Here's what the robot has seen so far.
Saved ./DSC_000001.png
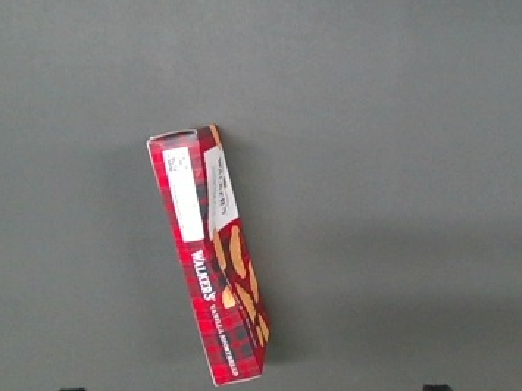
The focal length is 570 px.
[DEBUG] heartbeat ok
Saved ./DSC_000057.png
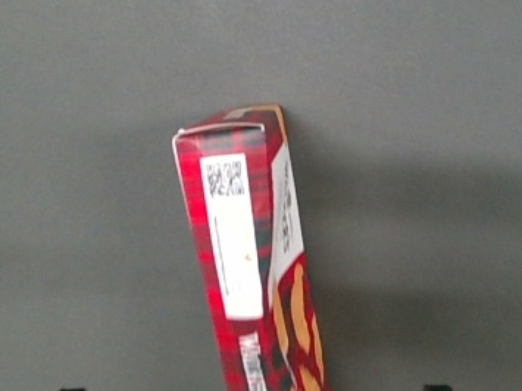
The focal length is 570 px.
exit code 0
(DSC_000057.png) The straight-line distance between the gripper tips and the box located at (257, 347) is 10.3 cm.
